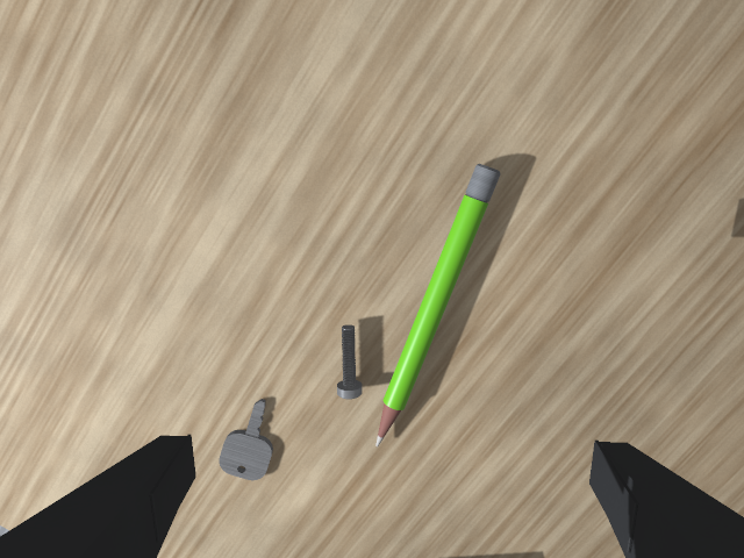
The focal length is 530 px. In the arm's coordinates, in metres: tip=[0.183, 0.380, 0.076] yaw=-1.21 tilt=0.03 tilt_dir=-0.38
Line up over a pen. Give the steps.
Pen: pixel (438, 293)
Where the gripper would land: (386, 322)
Error right in the image ~ 0.021 m
Error up in the image ~ 0.017 m
Image right, in the arm's axes = (cos(yaw), sin(yaw)) = (cos(-1.21), sin(-1.21)) = (0.353, -0.936)
Image up, in the arm's axes = (-sin(yaw), cos(yaw)) = (0.936, 0.353)
Move = error right * image right + error up * image up = 0.021 * (0.353, -0.936) + 0.017 * (0.936, 0.353) = (0.023, -0.014) m
New position = tip + move = (0.183, 0.380) + (0.023, -0.014) = (0.206, 0.366) m
Length of the move = sqrt(0.023**2 + (-0.014)**2) = 0.027 m
Lined up before moving (within 0.02 m)? 0.027 >= 0.02, so no
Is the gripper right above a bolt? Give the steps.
Bolt: pixel (349, 366)
Where the gripper would land: (386, 322)
Error right in the image ~ -0.017 m
Error up in the image ~ -0.018 m
Image right, in the arm's axes = (cos(yaw), sin(yaw)) = (cos(-1.21), sin(-1.21)) = (0.353, -0.936)
Image up, in the arm's axes = (-sin(yaw), cos(yaw)) = (0.936, 0.353)
Move = error right * image right + error up * image up = -0.017 * (0.353, -0.936) + (-0.018) * (0.936, 0.353) = (-0.023, 0.010) m
New position = tip + move = (0.183, 0.380) + (-0.023, 0.010) = (0.160, 0.390) m
Length of the move = sqrt((-0.023)**2 + 0.010**2) = 0.025 m
Lined up (within 0.02 m)? 0.025 >= 0.02, so no
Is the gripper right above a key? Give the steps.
Key: pixel (248, 449)
Where the gripper would land: (386, 322)
Error right in the image ~ -0.065 m
Error up in the image ~ -0.063 m
Image right, in the arm's axes = (cos(yaw), sin(yaw)) = (cos(-1.21), sin(-1.21)) = (0.353, -0.936)
Image up, in the arm's axes = (-sin(yaw), cos(yaw)) = (0.936, 0.353)
Move = error right * image right + error up * image up = -0.065 * (0.353, -0.936) + (-0.063) * (0.936, 0.353) = (-0.082, 0.039) m
New position = tip + move = (0.183, 0.380) + (-0.082, 0.039) = (0.101, 0.419) m
Length of the move = sqrt((-0.082)**2 + 0.039**2) = 0.091 m
Lined up (within 0.02 m)? 0.091 >= 0.02, so no
